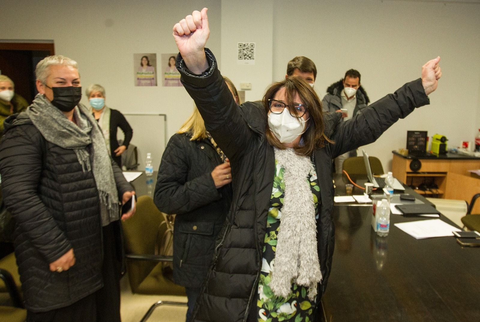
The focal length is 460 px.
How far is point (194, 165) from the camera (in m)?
1.850
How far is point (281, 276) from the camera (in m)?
1.504
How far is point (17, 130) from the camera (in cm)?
173.2
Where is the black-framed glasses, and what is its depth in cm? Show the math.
Location: (282, 106)
Opposite edges: (268, 105), (306, 111)
Apparent size = √((306 - 268)² + (111 - 105)²) = 38 px
Real size ≈ 13.3 cm
Distance = focal length · real size / apparent size = 460 · 13.3 / 38 = 161.0 cm
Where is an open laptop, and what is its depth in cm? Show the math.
Location: (380, 180)
Opposite edges: (361, 151), (404, 189)
Apparent size = √((404 - 361)² + (189 - 151)²) = 57 px
Real size ≈ 37.5 cm
Distance = focal length · real size / apparent size = 460 · 37.5 / 57 = 302.6 cm
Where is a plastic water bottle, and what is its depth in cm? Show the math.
Location: (383, 218)
Opposite edges: (382, 236), (384, 199)
Apparent size = √((384 - 382)² + (236 - 199)²) = 37 px
Real size ≈ 17.1 cm
Distance = focal length · real size / apparent size = 460 · 17.1 / 37 = 212.6 cm
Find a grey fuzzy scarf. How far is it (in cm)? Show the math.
Location: (296, 228)
Opposite edges: (291, 291), (292, 149)
Apparent size = √((292 - 291)² + (291 - 149)²) = 142 px
Real size ≈ 47.5 cm
Distance = focal length · real size / apparent size = 460 · 47.5 / 142 = 153.9 cm
